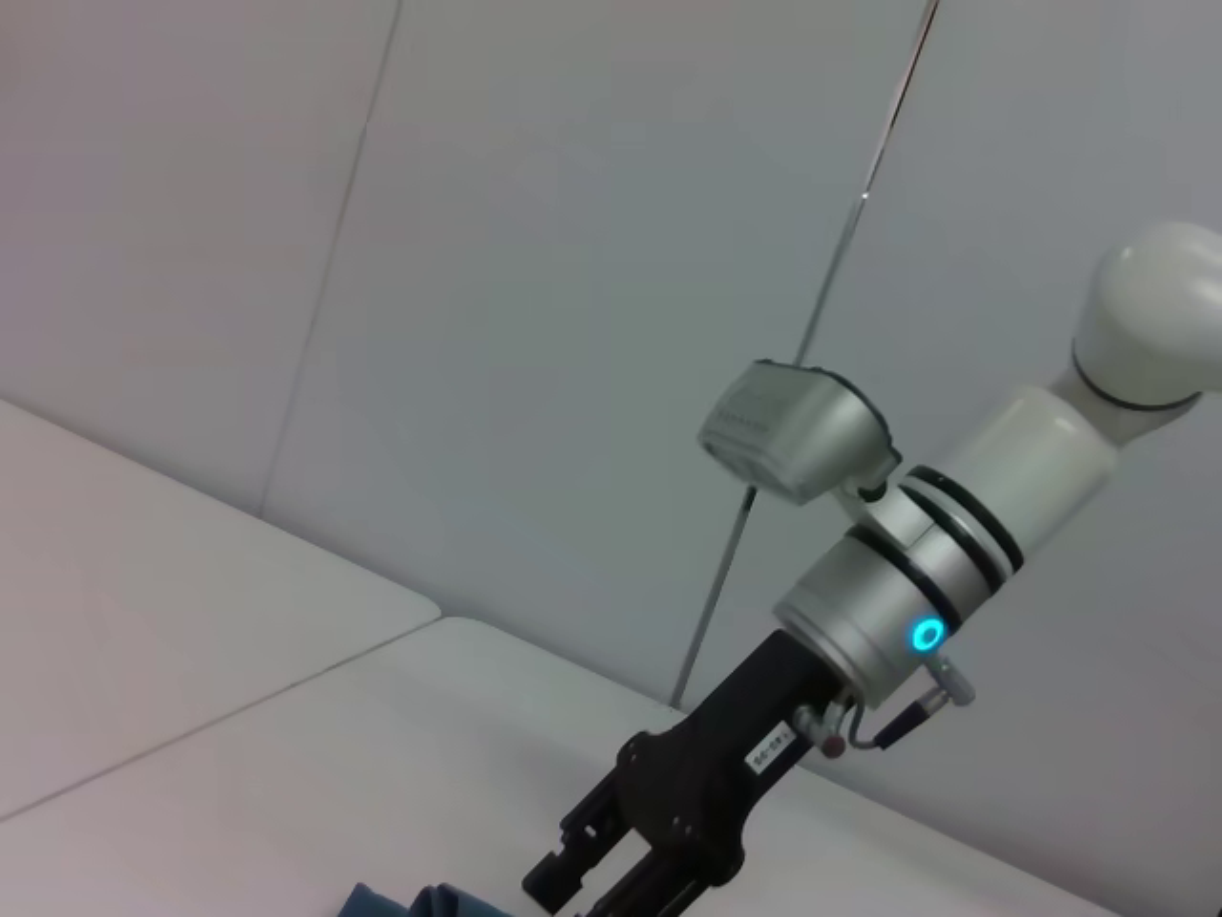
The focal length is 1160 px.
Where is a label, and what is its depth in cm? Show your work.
Pixel: (778, 740)
Opposite edges: (752, 767), (791, 727)
Size in pixels = √((791 - 752)² + (767 - 727)²) = 56 px
Actual size ≈ 2.2 cm
Depth = focal length · actual size / size in pixels = 1160 · 2.2 / 56 = 45.6 cm
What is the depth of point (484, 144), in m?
0.88
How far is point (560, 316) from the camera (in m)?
0.87
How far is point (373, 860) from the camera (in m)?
0.56
